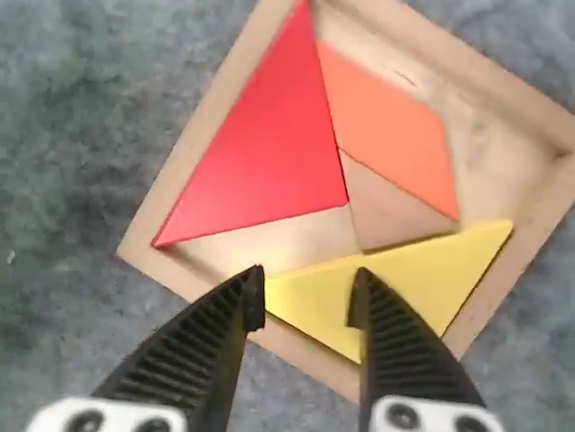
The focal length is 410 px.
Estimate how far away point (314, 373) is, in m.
0.149
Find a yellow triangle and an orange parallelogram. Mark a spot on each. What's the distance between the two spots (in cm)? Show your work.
Yellow triangle: pixel (404, 274), depth ≈ 14.1 cm
Orange parallelogram: pixel (386, 135), depth ≈ 14.1 cm
Gap across the image ≈ 4.9 cm
Depth gap = 14.1 − 14.1 = 0.0 cm
Distance = √(gap across the image² + depth gap²) = √(4.9² + 0.0²) = 4.9 cm
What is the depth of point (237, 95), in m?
0.140
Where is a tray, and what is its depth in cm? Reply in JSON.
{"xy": [214, 126], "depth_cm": 14.2}
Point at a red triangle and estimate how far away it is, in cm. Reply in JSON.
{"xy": [270, 153], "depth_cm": 14.1}
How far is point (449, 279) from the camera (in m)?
0.141
